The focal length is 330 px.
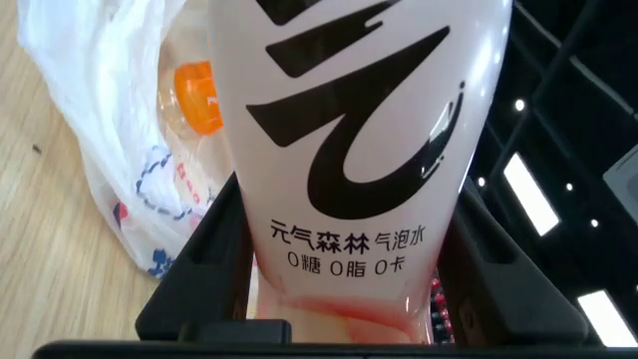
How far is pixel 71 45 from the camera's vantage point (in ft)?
0.556

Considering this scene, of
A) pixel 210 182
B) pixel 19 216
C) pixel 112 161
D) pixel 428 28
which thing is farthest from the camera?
pixel 210 182

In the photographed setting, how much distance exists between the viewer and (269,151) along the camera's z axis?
0.229 ft

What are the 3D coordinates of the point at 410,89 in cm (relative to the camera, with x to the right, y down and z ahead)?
(1.7, -1.7, 6.1)

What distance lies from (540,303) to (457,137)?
40 millimetres

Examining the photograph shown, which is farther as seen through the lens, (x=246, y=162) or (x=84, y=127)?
(x=84, y=127)

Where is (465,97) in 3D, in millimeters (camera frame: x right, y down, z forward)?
(29, -16, 65)

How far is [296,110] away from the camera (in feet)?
0.208

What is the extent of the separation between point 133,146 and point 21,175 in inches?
2.16

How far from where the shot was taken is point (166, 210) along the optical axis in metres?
0.195

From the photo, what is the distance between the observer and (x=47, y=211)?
0.160m

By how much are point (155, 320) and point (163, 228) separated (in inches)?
5.47

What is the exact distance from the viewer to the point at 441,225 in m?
0.084

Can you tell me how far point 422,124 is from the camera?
0.211 feet

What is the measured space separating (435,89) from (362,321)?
0.065m

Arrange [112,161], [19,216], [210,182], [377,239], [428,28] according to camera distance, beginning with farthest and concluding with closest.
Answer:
1. [210,182]
2. [112,161]
3. [19,216]
4. [377,239]
5. [428,28]

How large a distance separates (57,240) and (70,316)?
0.038 meters

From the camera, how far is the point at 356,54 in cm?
5.8

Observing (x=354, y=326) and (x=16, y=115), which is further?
(x=16, y=115)

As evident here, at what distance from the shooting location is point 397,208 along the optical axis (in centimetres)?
7.3

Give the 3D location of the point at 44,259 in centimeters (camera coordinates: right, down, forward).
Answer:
(-12.9, 3.8, 15.3)

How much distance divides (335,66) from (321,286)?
55 mm

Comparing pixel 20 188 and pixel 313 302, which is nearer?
pixel 313 302
